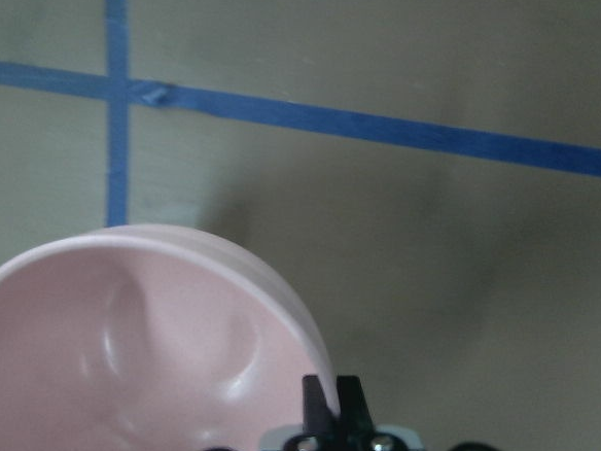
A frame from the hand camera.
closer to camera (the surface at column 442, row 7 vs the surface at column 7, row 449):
the surface at column 7, row 449
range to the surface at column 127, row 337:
18.3 centimetres
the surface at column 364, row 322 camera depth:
21.0 centimetres
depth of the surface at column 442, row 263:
19.7 centimetres
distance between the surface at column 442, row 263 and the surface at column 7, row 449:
16.7 centimetres
